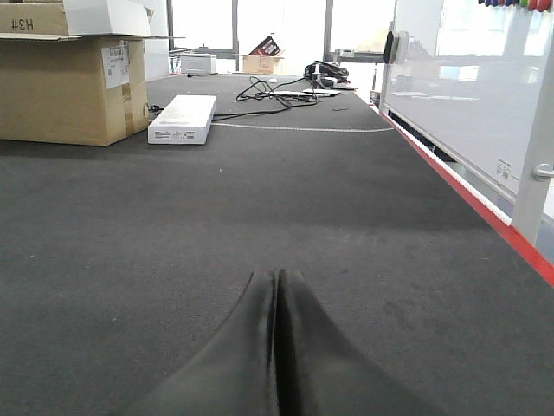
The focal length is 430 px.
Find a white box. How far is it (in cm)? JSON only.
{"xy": [183, 123], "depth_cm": 108.3}
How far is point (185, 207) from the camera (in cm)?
68.0
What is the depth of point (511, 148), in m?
0.691
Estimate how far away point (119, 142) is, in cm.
106.4
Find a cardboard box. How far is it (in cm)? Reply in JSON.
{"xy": [58, 100], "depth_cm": 98.6}
